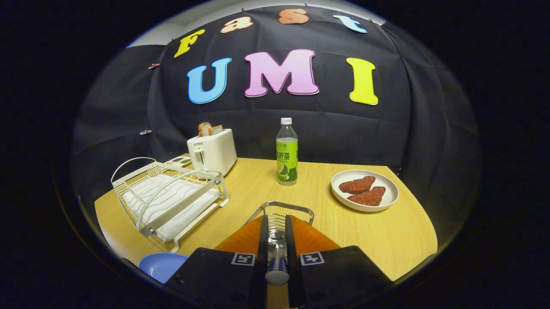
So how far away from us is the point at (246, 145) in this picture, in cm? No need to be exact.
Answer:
It's 71cm away.
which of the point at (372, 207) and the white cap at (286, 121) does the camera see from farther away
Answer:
That's the white cap at (286, 121).
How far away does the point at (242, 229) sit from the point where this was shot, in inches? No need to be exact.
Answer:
Its depth is about 4in.
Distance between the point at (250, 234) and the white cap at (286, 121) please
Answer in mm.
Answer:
About 318mm apart.
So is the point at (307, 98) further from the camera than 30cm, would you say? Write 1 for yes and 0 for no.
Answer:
1
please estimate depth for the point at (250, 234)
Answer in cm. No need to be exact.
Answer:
Roughly 10cm from the viewpoint.
